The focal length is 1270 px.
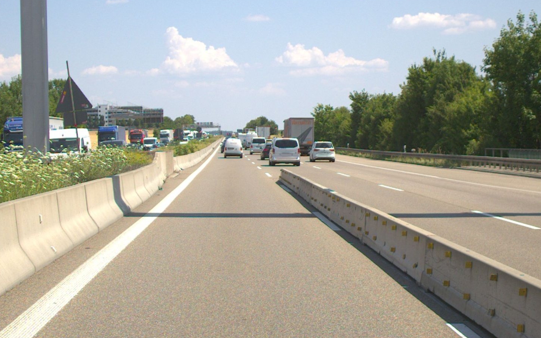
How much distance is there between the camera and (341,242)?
19585 mm

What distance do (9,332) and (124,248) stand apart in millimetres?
8037

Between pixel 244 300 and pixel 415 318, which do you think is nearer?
pixel 415 318

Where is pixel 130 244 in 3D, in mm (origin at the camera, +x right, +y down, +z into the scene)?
(-2082, 1119, 18914)

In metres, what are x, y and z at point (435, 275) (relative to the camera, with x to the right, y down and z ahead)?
(1.67, 1.07, 12.92)

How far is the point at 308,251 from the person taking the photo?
59.0ft

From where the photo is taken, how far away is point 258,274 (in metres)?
14.8

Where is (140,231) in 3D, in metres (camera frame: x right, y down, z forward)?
(-2.23, 1.06, 21.84)

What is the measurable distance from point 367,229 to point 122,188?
7.37 metres

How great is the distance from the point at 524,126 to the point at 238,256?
205 ft

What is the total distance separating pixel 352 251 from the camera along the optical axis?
18.0 m

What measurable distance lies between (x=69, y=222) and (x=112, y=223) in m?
4.34

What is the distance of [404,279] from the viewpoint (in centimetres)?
1443

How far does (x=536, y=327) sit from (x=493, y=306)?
1409 mm

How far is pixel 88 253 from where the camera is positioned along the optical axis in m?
17.2

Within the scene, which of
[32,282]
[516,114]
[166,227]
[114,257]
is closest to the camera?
[32,282]

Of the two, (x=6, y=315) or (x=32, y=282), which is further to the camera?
(x=32, y=282)

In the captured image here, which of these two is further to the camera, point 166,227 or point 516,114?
point 516,114

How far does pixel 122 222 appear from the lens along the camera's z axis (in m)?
23.5

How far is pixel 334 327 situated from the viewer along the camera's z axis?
10.6 metres

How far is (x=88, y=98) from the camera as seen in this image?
3838 cm

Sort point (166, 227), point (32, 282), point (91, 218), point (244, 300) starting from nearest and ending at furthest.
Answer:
point (244, 300)
point (32, 282)
point (91, 218)
point (166, 227)

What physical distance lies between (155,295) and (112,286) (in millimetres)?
1070
